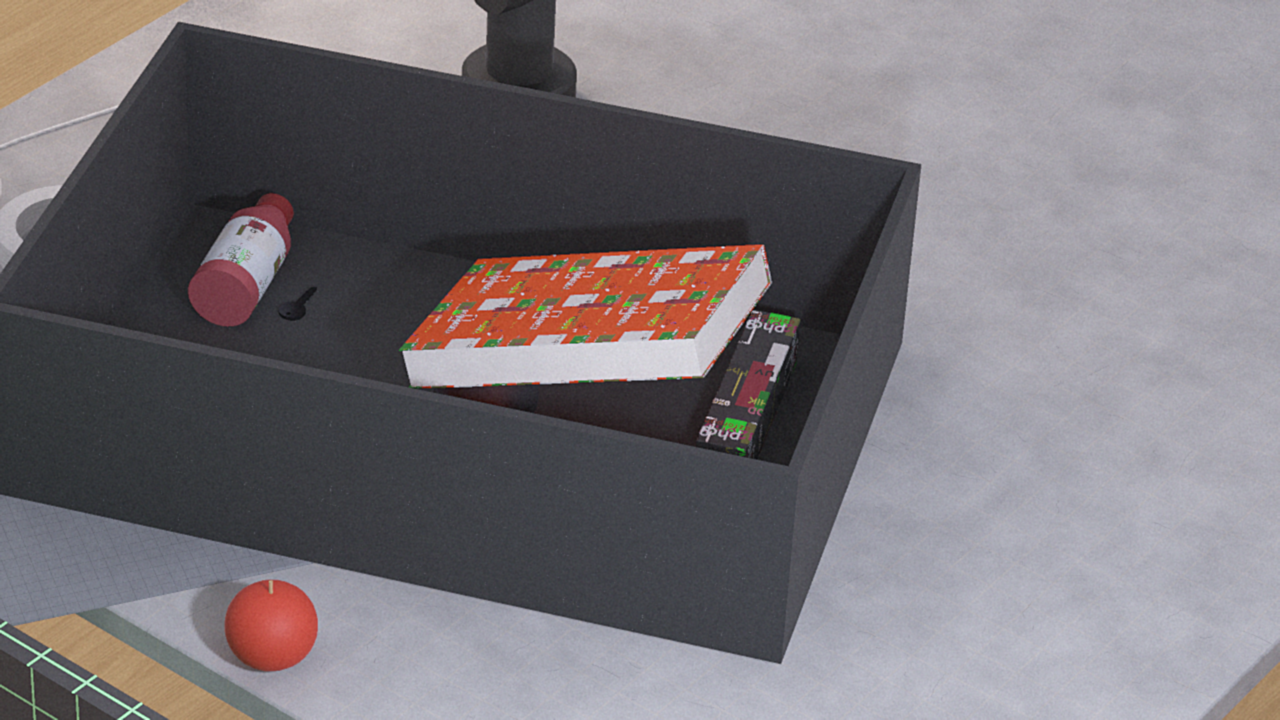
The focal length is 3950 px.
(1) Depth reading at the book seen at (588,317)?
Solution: 2.87m
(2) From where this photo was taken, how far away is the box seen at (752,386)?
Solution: 2.97m
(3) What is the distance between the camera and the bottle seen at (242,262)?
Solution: 3.06m
